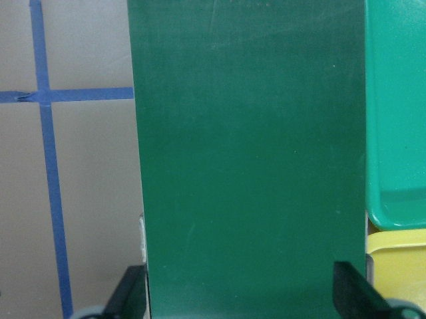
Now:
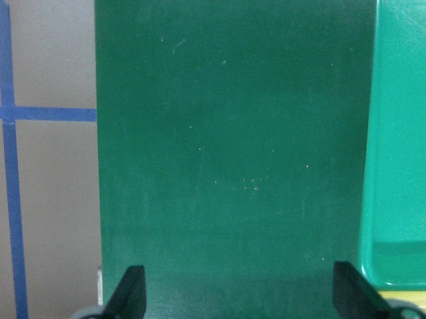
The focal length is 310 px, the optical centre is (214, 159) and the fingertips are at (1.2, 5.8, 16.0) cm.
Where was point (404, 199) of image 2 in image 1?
[405, 149]
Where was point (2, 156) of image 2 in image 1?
[40, 136]
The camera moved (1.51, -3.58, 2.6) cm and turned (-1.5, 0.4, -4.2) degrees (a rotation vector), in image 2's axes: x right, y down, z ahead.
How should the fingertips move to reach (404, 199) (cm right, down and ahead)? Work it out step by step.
Same point in image 1: (405, 149)
Lens distortion: small
Corrected for the turn = (405, 149) rotated by (1.5, -0.4, 4.2) degrees = (403, 155)
Disparity in y = 155 − 199 = -44 px
Pixels from centre = 155 − 159 = -4 px
Depth = (focal length × move down − pixels from centre × move ahead) / disparity = (310 × (-3.58) − (-4) × 2.6) / (-44) = (-1109.8 − (-10.4)) / (-44) = -1099.4 / (-44) = 25.0 cm
Right of the camera = (x − centre x) × depth / focal length = (404 − 214) × 25.0 / 310 = 15.3 cm
Down from the camera = (y − centre y) × depth / focal length = (199 − 159) × 25.0 / 310 = 3.2 cm
From the fingertips = (right, down, depth) − fingertips = (15.3, 3.2, 25.0) − (1.2, 5.8, 16.0) = (14.1, -2.6, 9.0) cm
Is that point where the fingertips would close? no
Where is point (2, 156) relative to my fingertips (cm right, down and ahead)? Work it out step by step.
Same point in image 1: (40, 136)
Lens distortion: small
Corrected for the turn = (40, 136) rotated by (1.5, -0.4, 4.2) degrees = (39, 115)
Disparity in y = 115 − 156 = -41 px
Pixels from centre = 115 − 159 = -44 px
Depth = (focal length × move down − pixels from centre × move ahead) / disparity = (310 × (-3.58) − (-44) × 2.6) / (-41) = (-1109.8 − (-114.4)) / (-41) = -995.4 / (-41) = 24.3 cm
Right of the camera = (x − centre x) × depth / focal length = (2 − 214) × 24.3 / 310 = -16.6 cm
Down from the camera = (y − centre y) × depth / focal length = (156 − 159) × 24.3 / 310 = -0.2 cm
From the fingertips = (right, down, depth) − fingertips = (-16.6, -0.2, 24.3) − (1.2, 5.8, 16.0) = (-17.8, -6.0, 8.3) cm
Is that point where the fingertips would close? no
